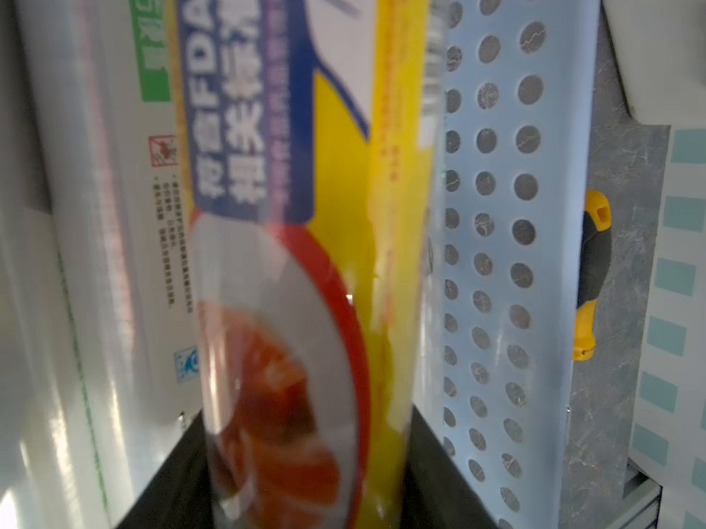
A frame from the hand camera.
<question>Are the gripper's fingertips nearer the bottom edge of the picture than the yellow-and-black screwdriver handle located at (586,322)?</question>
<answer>Yes.</answer>
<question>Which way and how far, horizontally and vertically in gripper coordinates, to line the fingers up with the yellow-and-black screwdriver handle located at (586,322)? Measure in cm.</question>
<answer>Right by 19.0 centimetres, then down by 7.8 centimetres.</answer>
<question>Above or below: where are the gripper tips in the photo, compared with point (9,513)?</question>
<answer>Above.</answer>
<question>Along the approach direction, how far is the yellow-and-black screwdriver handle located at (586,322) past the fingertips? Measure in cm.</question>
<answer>12.5 centimetres.</answer>
